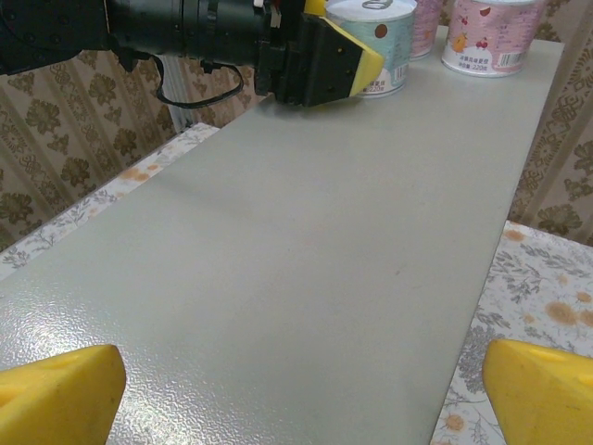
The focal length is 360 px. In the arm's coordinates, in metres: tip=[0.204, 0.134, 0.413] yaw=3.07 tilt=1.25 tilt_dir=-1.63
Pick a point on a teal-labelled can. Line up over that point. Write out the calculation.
Teal-labelled can: at (382, 23)
Spot straight below the gripper: (309, 427)
Offset right in the image ≈ 0.065 m
Offset up in the image ≈ 0.254 m
Image right, in the arm's axes = (cos(yaw), sin(yaw)) = (cos(3.07), sin(3.07)) = (-0.997, 0.072)
Image up, in the arm's axes = (-sin(yaw), cos(yaw)) = (-0.072, -0.997)
Move = offset right × image right + offset up × image up = 0.065 × (-0.997, 0.072) + 0.254 × (-0.072, -0.997) = (-0.083, -0.249) m
New position = tip + move = (0.204, 0.134) + (-0.083, -0.249) = (0.121, -0.115) m
Length of the move = √((-0.083)² + (-0.249)²) = 0.262 m
Already lined up (within 0.02 m)? 0.262 ≥ 0.02, so no
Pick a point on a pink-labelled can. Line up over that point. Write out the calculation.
Pink-labelled can: at (491, 34)
Spot straight below the gripper: (309, 427)
Offset right in the image ≈ 0.164 m
Offset up in the image ≈ 0.282 m
Image right, in the arm's axes = (cos(yaw), sin(yaw)) = (cos(3.07), sin(3.07)) = (-0.997, 0.072)
Image up, in the arm's axes = (-sin(yaw), cos(yaw)) = (-0.072, -0.997)
Move = offset right × image right + offset up × image up = 0.164 × (-0.997, 0.072) + 0.282 × (-0.072, -0.997) = (-0.184, -0.269) m
New position = tip + move = (0.204, 0.134) + (-0.184, -0.269) = (0.020, -0.135) m
Length of the move = √((-0.184)² + (-0.269)²) = 0.326 m
Already lined up (within 0.02 m)? 0.326 ≥ 0.02, so no
